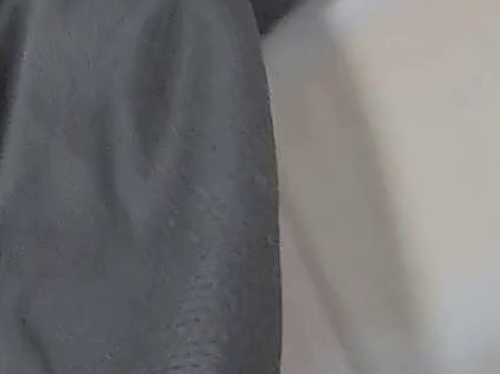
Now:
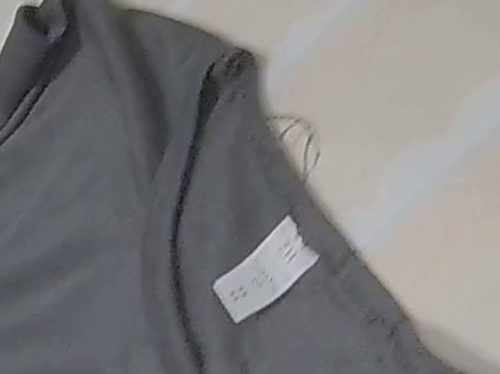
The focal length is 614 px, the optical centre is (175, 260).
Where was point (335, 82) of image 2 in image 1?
out of view
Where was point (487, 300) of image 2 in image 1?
out of view
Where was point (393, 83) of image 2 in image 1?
out of view
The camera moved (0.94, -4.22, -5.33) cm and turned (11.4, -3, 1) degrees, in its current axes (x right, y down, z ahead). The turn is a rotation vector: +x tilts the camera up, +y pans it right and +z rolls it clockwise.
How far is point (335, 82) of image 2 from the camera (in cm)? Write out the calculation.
In image 1: out of view, so can't triangulate
Depth by eye ≈ 19.8 cm
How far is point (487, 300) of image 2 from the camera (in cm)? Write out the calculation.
In image 1: out of view, so can't triangulate
Depth by eye ≈ 14.4 cm
